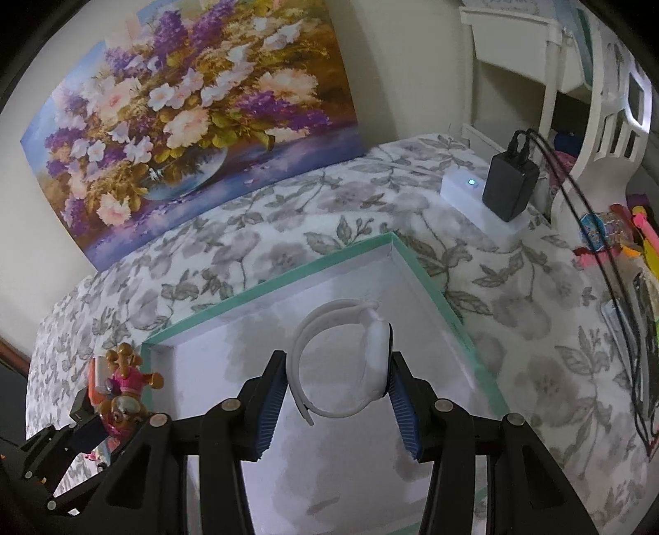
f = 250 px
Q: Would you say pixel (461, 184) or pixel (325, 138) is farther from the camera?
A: pixel (325, 138)
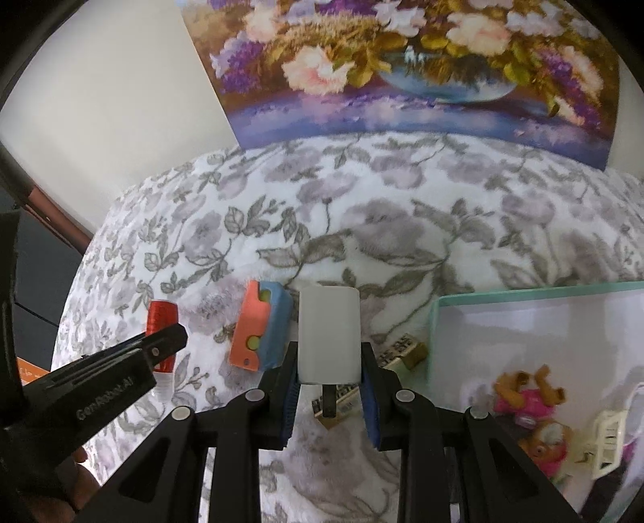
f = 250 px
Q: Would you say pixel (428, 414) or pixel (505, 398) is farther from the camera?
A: pixel (505, 398)
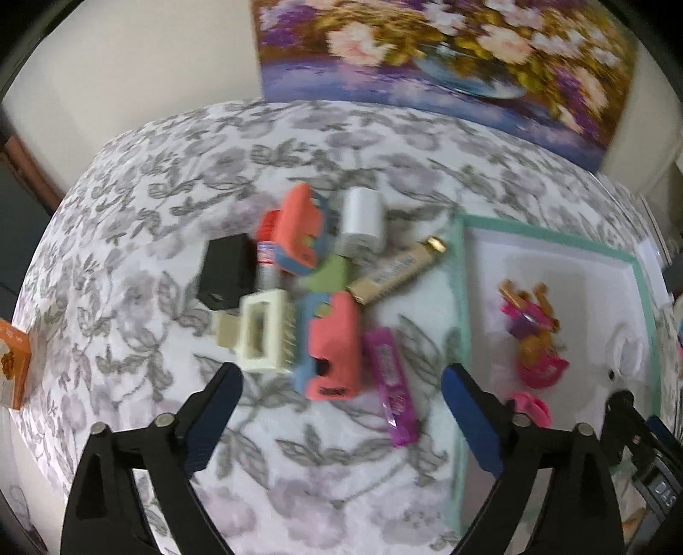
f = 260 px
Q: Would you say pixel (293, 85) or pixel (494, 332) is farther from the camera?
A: pixel (293, 85)
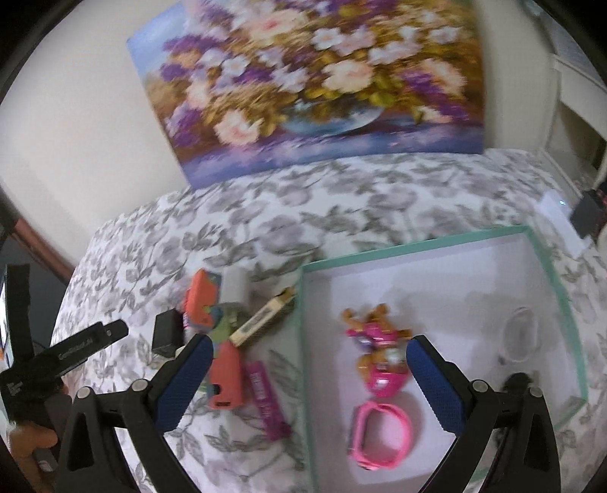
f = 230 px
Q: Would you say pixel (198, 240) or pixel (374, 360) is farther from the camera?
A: pixel (198, 240)
